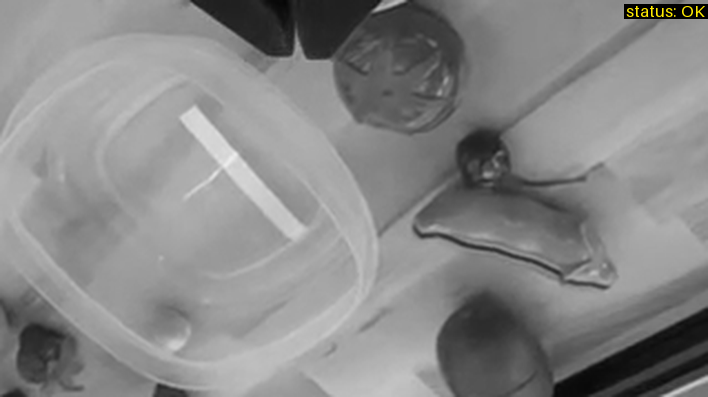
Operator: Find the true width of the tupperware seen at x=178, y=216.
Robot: 17.6 cm
